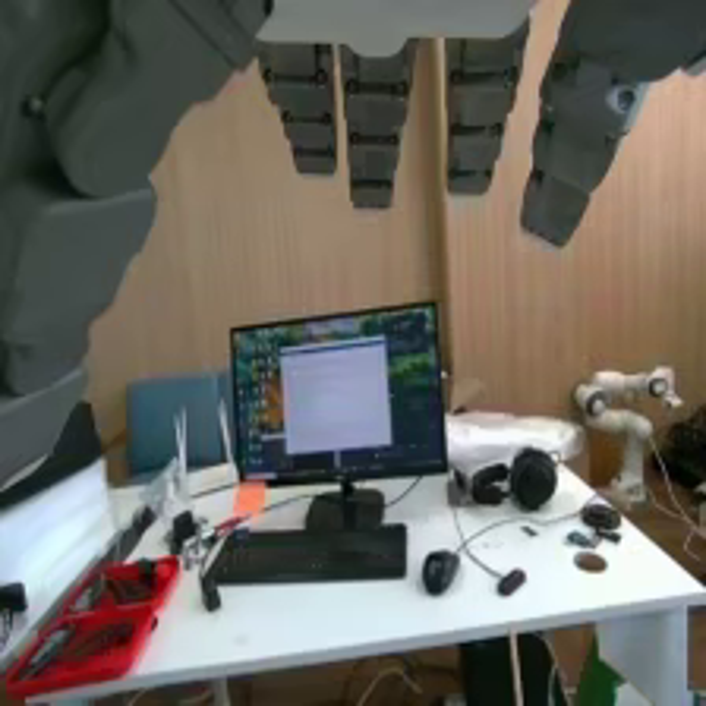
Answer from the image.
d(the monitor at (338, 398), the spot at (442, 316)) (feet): 5.8
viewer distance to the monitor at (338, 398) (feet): 3.6
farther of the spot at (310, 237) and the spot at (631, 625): spot at (310, 237)
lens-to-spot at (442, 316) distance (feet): 9.1
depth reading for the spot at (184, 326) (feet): 9.4
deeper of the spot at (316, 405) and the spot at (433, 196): spot at (433, 196)
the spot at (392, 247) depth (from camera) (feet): 9.3
